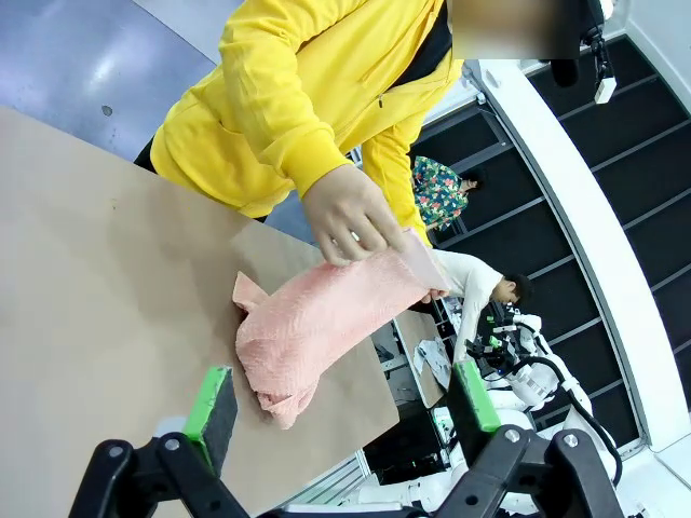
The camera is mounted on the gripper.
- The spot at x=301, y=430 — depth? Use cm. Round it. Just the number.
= 71
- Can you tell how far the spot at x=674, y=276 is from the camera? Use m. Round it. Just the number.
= 3.45
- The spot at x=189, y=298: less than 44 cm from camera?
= no
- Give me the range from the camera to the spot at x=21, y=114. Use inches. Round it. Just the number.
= 15
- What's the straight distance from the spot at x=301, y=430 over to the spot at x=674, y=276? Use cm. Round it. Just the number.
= 483
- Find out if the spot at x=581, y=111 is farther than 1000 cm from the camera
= no
